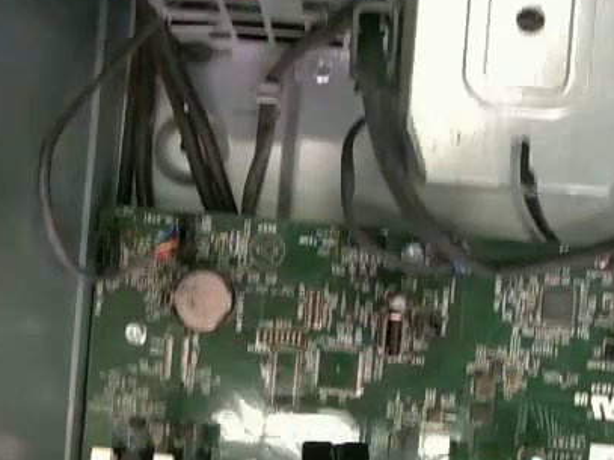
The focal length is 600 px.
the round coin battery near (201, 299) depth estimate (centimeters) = 20.6
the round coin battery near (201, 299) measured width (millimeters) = 22
